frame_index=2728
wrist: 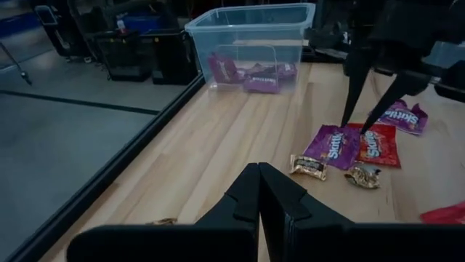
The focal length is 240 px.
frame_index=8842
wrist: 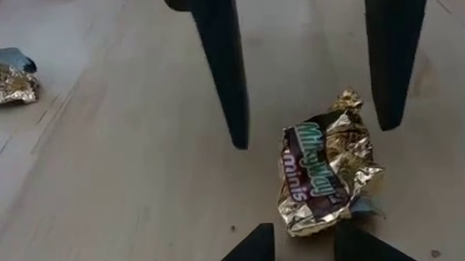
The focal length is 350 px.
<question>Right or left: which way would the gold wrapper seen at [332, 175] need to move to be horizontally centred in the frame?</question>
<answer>left</answer>
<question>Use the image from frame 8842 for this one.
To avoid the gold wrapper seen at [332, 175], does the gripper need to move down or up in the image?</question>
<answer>down</answer>
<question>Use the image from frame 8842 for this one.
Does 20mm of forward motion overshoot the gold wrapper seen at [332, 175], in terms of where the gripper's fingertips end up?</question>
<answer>yes</answer>
